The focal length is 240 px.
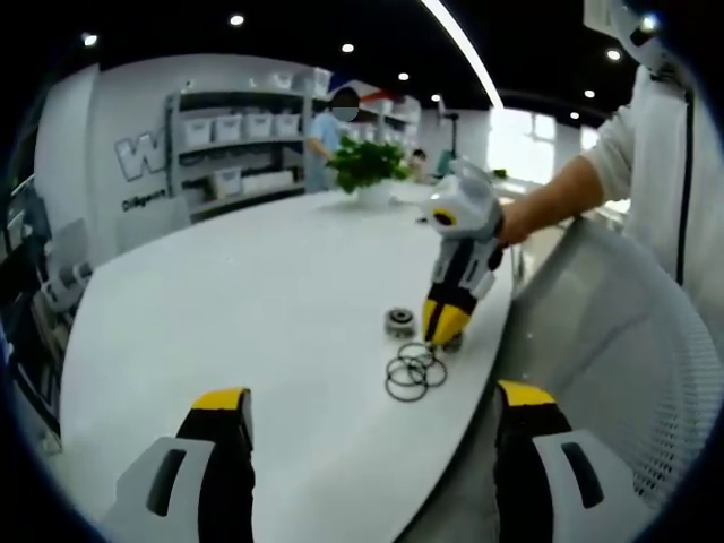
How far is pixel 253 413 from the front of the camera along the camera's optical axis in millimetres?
187

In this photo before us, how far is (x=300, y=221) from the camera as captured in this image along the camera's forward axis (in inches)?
31.68

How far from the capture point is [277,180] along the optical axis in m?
2.46

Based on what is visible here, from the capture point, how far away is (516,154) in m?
3.82

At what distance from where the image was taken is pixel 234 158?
2.20m

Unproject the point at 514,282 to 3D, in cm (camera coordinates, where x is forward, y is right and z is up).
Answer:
(42.6, 29.7, -1.0)

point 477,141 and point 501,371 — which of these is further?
point 477,141

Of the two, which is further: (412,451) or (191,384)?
(191,384)

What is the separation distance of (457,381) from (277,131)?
8.324 ft

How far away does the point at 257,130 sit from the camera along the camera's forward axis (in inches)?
70.94

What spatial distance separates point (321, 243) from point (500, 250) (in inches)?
17.65

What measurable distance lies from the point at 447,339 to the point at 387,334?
8.3 centimetres

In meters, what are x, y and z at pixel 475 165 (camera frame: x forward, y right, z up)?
(0.205, 0.108, 0.112)

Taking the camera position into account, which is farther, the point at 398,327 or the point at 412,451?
the point at 398,327

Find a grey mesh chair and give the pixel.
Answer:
(634,375)

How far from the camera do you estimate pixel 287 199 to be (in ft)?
4.06

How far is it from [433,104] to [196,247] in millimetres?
5585

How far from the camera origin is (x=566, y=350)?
0.18m
